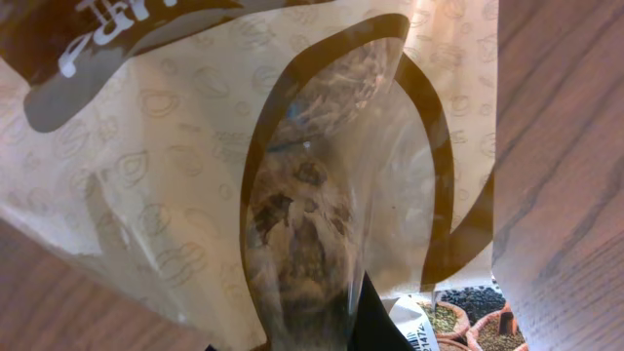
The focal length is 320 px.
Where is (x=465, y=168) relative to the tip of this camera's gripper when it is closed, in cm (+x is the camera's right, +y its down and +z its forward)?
(5.4, -3.7, 1.4)

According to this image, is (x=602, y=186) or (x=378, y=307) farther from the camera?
(x=602, y=186)

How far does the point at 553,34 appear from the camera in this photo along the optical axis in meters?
0.103

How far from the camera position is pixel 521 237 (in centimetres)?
12.0

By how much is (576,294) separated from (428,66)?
0.111 m

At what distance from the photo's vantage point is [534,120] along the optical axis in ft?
0.361

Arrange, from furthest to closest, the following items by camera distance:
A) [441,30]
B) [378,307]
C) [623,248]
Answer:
[623,248] → [441,30] → [378,307]

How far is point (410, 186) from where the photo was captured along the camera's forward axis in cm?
10.6

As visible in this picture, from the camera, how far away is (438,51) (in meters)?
0.099

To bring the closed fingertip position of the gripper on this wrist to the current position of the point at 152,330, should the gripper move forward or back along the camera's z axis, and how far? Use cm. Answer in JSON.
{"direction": "forward", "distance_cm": 4.1}

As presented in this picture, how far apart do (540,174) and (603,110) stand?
0.029 metres

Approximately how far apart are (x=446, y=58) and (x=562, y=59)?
42 mm

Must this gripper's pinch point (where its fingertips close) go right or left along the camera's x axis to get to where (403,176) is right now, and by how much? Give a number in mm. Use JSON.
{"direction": "right", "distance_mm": 31}

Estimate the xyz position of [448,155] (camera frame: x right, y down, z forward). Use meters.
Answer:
(0.047, -0.006, 0.107)

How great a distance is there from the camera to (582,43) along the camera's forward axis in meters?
0.104

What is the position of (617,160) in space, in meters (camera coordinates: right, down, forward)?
(0.110, -0.005, 0.112)

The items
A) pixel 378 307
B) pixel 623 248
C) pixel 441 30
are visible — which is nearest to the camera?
pixel 378 307

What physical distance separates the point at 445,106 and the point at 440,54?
0.017 m

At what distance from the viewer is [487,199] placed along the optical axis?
0.114 metres

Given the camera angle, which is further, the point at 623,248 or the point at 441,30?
the point at 623,248

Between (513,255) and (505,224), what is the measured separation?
14 millimetres

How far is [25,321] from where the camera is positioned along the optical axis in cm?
13.7

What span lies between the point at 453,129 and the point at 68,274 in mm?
162

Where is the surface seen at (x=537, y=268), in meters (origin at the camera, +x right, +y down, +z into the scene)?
(0.090, 0.037, 0.123)

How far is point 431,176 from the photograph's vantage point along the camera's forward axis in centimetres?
10.7

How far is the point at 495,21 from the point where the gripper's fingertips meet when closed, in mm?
105
